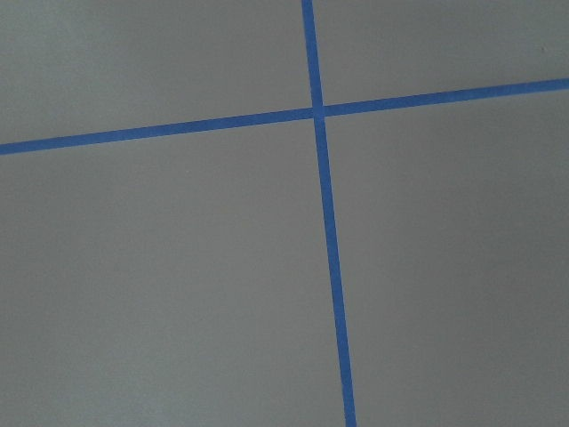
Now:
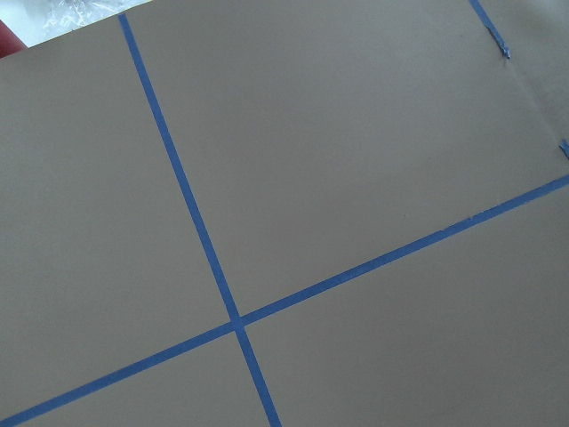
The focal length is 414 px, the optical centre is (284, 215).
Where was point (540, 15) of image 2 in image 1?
out of view
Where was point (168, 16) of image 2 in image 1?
out of view
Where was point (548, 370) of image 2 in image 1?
out of view
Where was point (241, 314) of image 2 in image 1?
[323, 106]
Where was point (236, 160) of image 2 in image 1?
out of view
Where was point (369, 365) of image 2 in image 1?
[441, 197]
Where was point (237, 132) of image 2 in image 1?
out of view
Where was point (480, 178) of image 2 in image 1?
out of view
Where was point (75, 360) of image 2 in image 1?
[139, 102]
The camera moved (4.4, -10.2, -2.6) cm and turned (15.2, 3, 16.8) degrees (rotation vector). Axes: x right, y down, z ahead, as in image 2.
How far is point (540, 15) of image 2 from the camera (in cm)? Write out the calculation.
Same point in image 1: out of view, so can't triangulate
Estimated depth ~ 49.1 cm
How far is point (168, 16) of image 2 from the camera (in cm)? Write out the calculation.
Same point in image 1: out of view, so can't triangulate
Estimated depth ~ 50.4 cm
